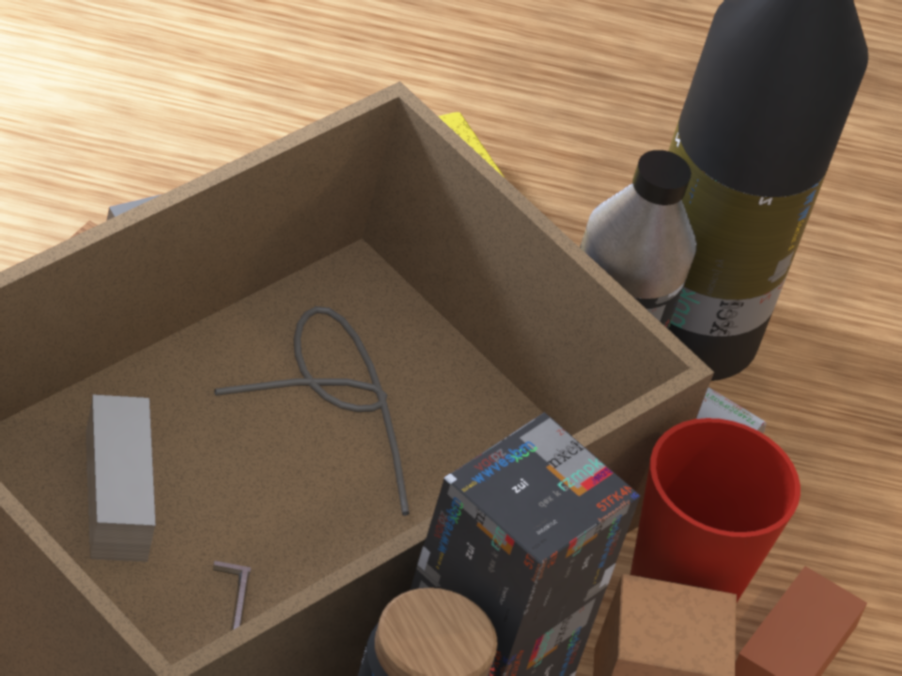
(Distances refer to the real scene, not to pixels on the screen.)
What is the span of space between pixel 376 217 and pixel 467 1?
0.240 meters

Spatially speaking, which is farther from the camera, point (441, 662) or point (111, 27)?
point (111, 27)

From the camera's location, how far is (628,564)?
1997mm

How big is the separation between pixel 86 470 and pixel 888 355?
0.499 meters

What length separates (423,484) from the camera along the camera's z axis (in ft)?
6.571

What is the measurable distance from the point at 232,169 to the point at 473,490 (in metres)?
0.313

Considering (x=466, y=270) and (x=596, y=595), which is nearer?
(x=596, y=595)

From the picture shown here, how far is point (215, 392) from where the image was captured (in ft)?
6.621

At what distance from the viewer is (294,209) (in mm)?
2043

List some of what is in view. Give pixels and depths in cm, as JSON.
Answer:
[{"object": "cup", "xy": [717, 496], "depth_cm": 197.1}]

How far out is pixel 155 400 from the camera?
2.006 metres

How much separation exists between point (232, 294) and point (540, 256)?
18.6cm

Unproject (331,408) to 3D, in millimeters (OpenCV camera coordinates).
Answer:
(-67, 40, 2027)

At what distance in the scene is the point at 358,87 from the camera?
2.214 metres

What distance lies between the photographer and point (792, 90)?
1933mm

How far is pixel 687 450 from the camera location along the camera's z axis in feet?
6.384

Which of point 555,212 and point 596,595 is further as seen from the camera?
point 555,212

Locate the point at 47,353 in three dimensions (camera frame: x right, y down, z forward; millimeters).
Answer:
(-219, 8, 1959)
